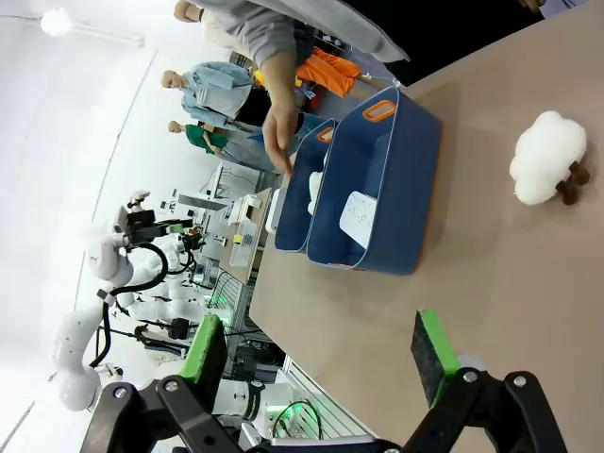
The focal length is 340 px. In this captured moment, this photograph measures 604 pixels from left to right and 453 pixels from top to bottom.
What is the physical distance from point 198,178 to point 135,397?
15.872 ft

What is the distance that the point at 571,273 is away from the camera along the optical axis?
0.251 meters

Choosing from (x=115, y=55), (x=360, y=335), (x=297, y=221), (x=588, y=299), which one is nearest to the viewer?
(x=588, y=299)

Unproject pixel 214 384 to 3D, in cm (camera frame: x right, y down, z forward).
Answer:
(-3.3, 5.7, 11.8)

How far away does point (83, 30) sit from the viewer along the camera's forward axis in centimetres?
344.2

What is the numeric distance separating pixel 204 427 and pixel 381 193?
0.385m

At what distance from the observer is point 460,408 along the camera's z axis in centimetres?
8.0

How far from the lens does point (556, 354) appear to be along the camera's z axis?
24.1 centimetres

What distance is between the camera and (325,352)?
626 mm

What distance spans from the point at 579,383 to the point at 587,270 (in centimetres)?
10.3

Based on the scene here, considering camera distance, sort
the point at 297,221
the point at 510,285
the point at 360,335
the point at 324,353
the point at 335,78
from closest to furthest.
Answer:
the point at 510,285
the point at 360,335
the point at 324,353
the point at 297,221
the point at 335,78

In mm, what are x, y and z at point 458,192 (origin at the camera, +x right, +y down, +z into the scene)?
(209, -54, 427)

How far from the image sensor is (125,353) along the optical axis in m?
3.678

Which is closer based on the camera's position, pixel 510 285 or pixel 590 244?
pixel 590 244

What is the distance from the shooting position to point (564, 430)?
0.659 feet

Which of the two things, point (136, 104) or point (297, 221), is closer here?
point (297, 221)

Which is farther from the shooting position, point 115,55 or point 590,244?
point 115,55

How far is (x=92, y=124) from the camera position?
3.848m

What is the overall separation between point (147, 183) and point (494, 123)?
4.598 metres

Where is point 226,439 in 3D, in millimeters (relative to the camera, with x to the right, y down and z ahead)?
(-19, 52, 74)

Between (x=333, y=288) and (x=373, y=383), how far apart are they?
229mm

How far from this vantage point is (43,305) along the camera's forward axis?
3.667 meters

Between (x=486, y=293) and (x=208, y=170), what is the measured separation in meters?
4.720
